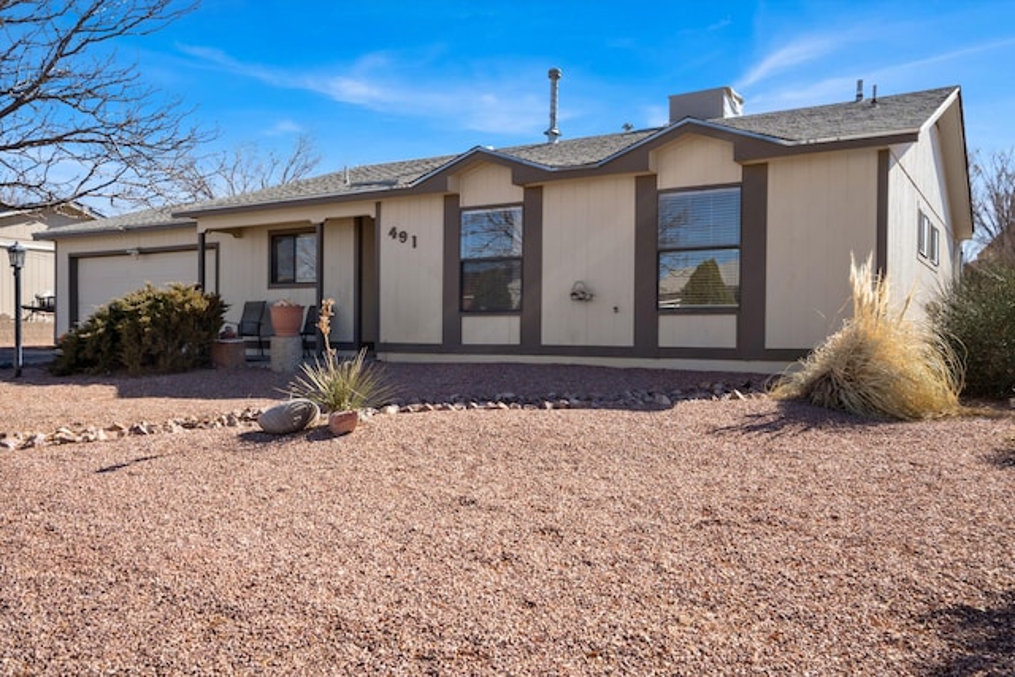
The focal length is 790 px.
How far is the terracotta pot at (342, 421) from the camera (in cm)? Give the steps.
Opposite edges: (327, 422), (359, 422)
Physical size ≈ 20.2 cm
Apparent size = 359 - 327 = 32 px
Distance = focal length × physical size / apparent size = 790 × 20.2 / 32 = 498.7 cm
